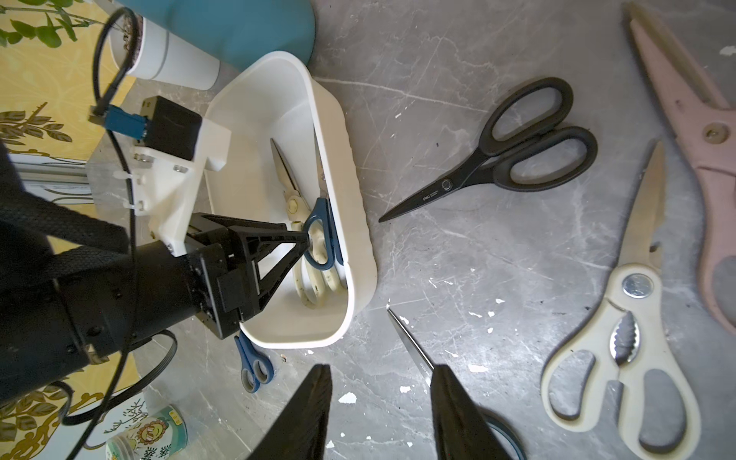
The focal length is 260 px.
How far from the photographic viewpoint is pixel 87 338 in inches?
5.43

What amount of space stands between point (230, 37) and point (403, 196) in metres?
0.197

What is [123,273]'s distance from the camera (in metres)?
0.145

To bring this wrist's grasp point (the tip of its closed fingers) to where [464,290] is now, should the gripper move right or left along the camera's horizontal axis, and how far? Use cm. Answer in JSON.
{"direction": "right", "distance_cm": 8.0}

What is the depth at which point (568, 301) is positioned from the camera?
0.194 m

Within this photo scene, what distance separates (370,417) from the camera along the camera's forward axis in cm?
28.5

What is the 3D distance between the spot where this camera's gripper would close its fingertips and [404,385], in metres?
0.195

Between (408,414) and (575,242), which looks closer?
(575,242)

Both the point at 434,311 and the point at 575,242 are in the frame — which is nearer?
the point at 575,242

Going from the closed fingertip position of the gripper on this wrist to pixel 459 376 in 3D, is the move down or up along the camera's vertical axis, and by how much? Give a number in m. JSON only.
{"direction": "down", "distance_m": 0.073}

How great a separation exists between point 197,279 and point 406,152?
0.631 ft

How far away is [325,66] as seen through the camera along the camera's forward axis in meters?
0.279

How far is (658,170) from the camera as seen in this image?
0.543 ft

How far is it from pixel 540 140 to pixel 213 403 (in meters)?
0.561

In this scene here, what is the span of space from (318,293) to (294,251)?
7.9 centimetres

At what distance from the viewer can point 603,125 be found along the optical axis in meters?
0.178

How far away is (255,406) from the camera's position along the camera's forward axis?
1.240 feet

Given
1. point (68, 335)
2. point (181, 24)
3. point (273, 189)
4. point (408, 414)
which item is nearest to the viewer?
point (68, 335)

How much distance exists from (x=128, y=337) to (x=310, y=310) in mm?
156

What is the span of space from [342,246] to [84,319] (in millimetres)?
149

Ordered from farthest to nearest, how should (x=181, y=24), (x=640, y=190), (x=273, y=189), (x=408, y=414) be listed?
(x=273, y=189), (x=408, y=414), (x=181, y=24), (x=640, y=190)

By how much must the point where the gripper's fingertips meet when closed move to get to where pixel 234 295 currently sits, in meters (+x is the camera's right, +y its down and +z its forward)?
(-0.094, -0.010, 0.078)

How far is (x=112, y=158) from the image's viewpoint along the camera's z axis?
21.26 inches

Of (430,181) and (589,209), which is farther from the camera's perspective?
(430,181)

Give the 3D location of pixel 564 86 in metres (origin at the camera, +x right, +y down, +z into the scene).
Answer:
(0.133, -0.094, 0.180)

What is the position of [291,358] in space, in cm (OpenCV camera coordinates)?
(-10.6, 15.6, 33.6)

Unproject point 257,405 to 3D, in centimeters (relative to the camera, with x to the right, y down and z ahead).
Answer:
(-16.9, 23.7, 37.5)
